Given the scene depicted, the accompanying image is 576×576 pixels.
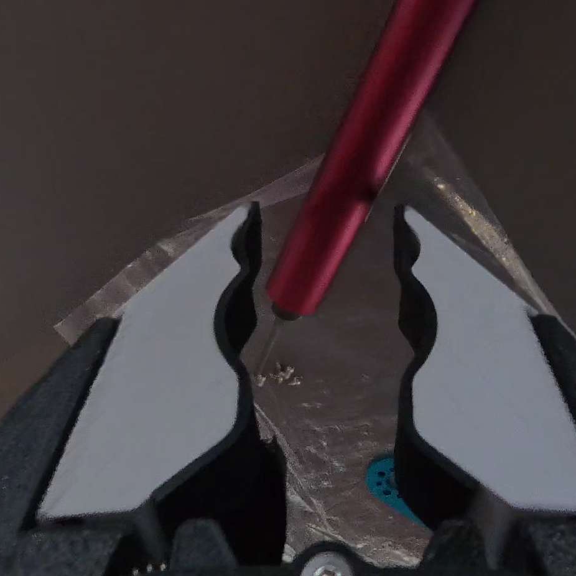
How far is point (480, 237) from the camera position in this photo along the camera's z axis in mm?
156

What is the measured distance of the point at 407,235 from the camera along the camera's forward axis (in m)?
0.121

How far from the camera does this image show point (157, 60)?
0.163 metres

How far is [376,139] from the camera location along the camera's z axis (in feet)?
0.454

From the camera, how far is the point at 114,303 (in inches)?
8.35

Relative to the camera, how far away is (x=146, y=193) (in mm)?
186

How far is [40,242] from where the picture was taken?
0.687 ft

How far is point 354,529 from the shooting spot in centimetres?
22.9

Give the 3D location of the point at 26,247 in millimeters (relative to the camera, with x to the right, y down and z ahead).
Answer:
(-103, -18, 212)

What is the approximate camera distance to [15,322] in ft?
0.761

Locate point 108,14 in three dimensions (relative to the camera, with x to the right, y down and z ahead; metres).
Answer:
(-0.056, -0.089, 0.161)

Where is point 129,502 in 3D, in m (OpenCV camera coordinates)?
(-0.019, 0.026, 0.067)
